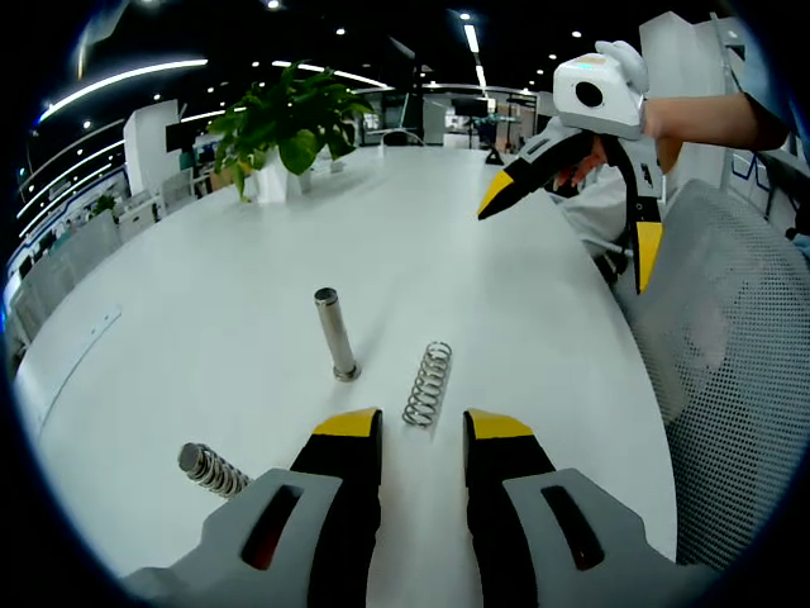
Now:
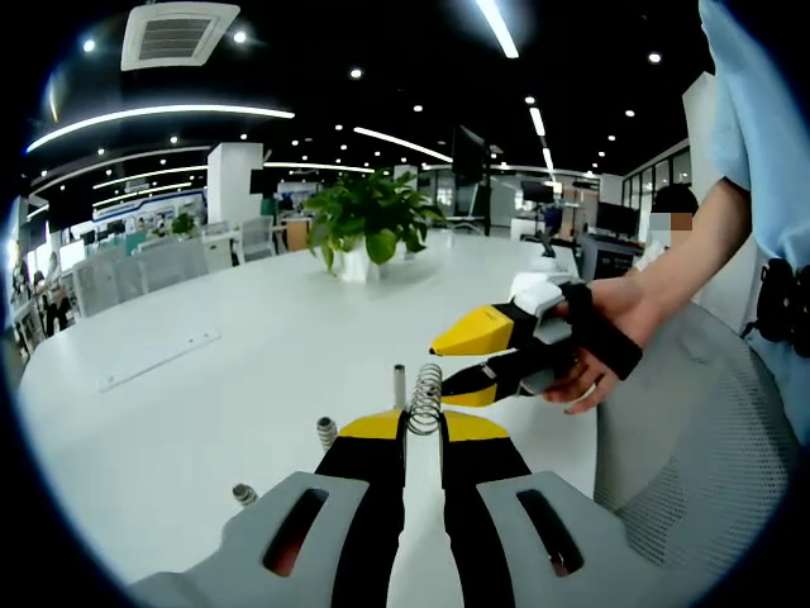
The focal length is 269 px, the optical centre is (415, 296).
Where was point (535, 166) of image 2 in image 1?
[467, 84]
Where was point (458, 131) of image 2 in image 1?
[387, 43]
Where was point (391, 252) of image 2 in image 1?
[312, 157]
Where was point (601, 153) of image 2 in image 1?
[540, 71]
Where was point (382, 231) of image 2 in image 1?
[299, 132]
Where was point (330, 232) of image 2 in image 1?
[237, 149]
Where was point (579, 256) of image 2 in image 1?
hidden
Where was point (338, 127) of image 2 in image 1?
[255, 63]
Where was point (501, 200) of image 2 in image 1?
[431, 119]
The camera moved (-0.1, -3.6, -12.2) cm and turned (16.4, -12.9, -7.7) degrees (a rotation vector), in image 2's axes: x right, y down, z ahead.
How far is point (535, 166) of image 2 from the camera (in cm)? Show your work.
Match in image 1: (467, 84)
Lens distortion: too large to triangulate
Depth ≈ 534.2 cm
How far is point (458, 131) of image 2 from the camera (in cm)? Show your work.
Match in image 1: (387, 43)
Lens distortion: too large to triangulate
Depth ≈ 156.5 cm
